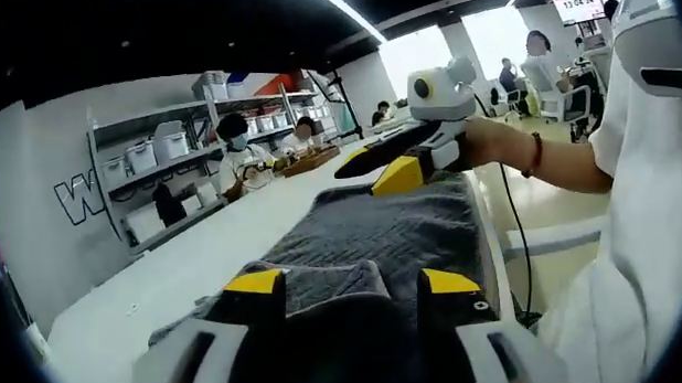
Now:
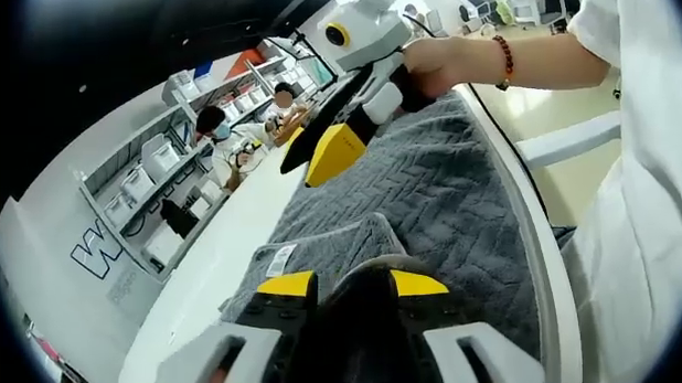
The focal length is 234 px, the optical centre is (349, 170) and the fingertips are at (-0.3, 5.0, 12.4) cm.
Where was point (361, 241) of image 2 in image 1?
[352, 281]
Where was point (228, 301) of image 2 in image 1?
[207, 298]
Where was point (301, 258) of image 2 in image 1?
[292, 282]
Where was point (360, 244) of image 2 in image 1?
[350, 283]
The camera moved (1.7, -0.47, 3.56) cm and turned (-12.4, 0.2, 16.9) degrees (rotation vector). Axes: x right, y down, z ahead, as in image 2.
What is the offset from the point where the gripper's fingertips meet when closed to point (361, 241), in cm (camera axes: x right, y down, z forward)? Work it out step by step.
In image 1: (352, 281)
Lens distortion: too large to triangulate
Estimated depth ≈ 20.2 cm
Right of the camera ≈ 1.1 cm
Down from the camera ≈ 6.3 cm
Offset = (right, down, depth) − fingertips = (1.1, 6.3, 20.2) − (-0.3, 5.0, 12.4) = (1.4, 1.3, 7.8) cm
Would the fingertips close on that exact spot? no
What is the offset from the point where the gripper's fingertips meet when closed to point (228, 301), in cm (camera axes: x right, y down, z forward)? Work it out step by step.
In image 1: (207, 298)
Lens distortion: too large to triangulate
Estimated depth ≈ 25.5 cm
Right of the camera ≈ -16.6 cm
Down from the camera ≈ 18.1 cm
Offset = (right, down, depth) − fingertips = (-16.6, 18.1, 25.5) − (-0.3, 5.0, 12.4) = (-16.3, 13.1, 13.1) cm
Would the fingertips close on that exact spot? no
